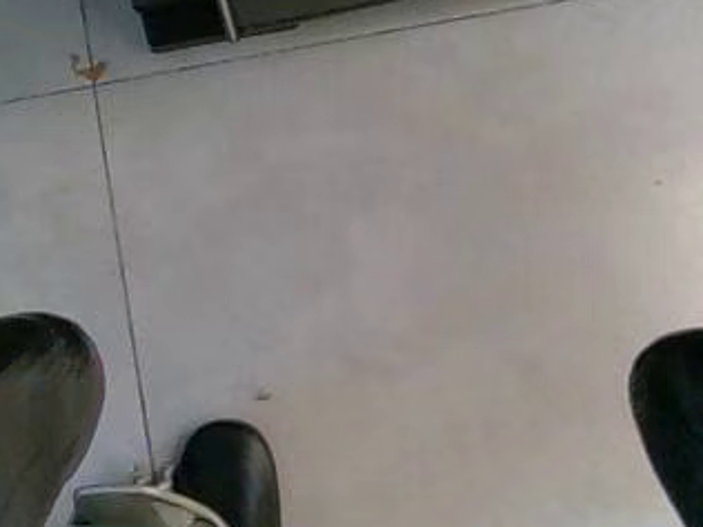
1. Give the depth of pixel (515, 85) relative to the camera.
around 69.1 centimeters
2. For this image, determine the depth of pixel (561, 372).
around 67.7 centimeters
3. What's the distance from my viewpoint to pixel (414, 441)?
around 66.8 centimeters
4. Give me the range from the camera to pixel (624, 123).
around 69.3 centimeters
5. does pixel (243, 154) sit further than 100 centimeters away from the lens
no
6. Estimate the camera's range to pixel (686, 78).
around 69.7 centimeters
